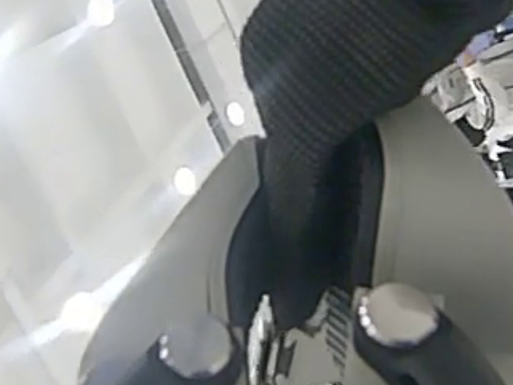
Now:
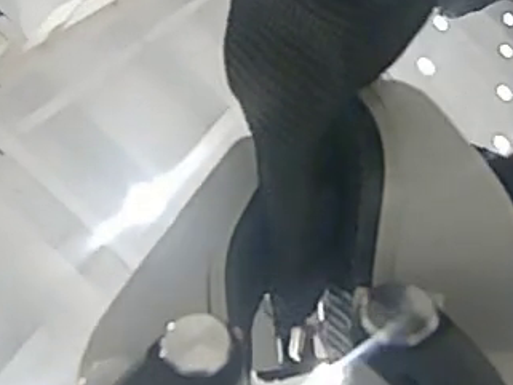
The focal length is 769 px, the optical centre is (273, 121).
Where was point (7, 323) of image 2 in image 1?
out of view
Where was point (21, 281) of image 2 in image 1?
out of view
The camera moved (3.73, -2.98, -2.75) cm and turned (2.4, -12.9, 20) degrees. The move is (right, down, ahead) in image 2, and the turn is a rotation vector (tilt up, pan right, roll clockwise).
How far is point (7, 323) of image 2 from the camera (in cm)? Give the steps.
In image 1: out of view, so can't triangulate
Depth ≈ 514.6 cm
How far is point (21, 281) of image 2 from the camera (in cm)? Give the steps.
In image 1: out of view, so can't triangulate
Depth ≈ 537.2 cm
